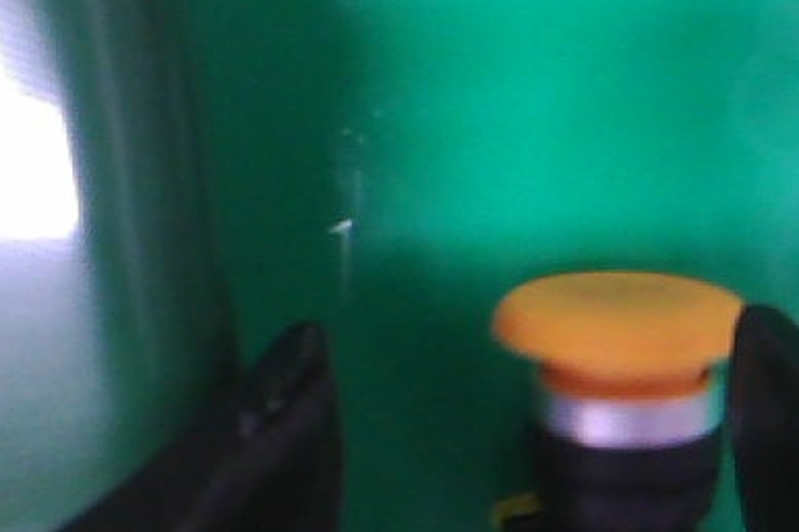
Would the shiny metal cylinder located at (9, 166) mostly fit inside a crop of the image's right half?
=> no
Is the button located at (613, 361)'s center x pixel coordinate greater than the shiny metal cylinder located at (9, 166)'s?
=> yes
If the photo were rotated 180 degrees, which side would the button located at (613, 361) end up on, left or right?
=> left
